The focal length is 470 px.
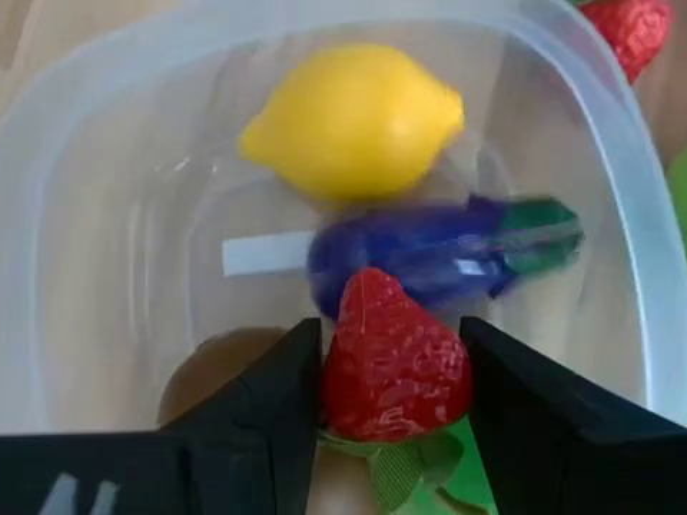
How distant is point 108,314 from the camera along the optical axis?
0.545ft

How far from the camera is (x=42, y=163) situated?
0.570 ft

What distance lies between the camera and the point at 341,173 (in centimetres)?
12.4

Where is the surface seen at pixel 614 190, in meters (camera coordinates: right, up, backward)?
(0.084, 0.020, -0.141)

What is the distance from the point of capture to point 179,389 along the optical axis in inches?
4.44

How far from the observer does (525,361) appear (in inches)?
3.14

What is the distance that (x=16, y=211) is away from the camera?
0.571ft

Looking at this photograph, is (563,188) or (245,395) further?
(563,188)

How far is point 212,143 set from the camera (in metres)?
0.164

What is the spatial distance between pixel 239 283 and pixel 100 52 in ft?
0.336

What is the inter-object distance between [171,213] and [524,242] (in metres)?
0.118

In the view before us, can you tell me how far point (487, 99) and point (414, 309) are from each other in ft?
0.306

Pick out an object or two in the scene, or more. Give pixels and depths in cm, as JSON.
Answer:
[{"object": "purple eggplant", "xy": [437, 253], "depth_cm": 11.4}, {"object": "red strawberry", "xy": [392, 351], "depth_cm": 8.4}, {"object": "yellow lemon", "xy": [354, 118], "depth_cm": 11.7}]

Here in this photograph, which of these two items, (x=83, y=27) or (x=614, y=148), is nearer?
(x=614, y=148)

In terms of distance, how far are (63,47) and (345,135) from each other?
13.0 cm

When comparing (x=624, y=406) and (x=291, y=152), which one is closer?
(x=624, y=406)

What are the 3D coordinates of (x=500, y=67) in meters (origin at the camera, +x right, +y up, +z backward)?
(0.052, 0.062, -0.151)

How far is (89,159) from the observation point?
17.1 centimetres
